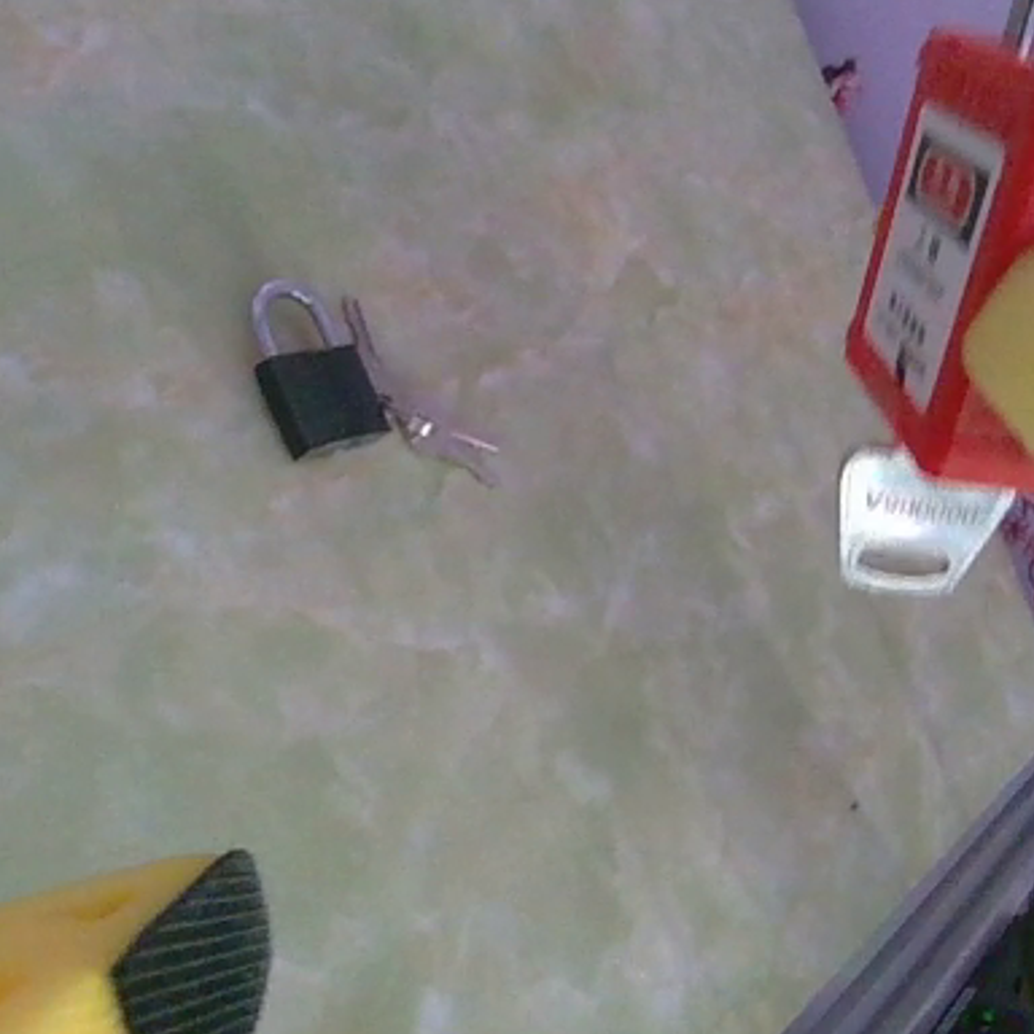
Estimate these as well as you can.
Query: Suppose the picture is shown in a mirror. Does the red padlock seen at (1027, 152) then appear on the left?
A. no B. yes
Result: B.
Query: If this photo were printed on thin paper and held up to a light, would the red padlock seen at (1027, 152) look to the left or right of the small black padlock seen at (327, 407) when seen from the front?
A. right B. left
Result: A.
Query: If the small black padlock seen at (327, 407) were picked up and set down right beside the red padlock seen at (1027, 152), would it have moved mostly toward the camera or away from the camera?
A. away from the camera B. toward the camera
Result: B.
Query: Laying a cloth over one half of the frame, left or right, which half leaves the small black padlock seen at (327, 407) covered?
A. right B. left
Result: B.
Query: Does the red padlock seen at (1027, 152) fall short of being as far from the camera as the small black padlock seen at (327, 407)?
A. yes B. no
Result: A.
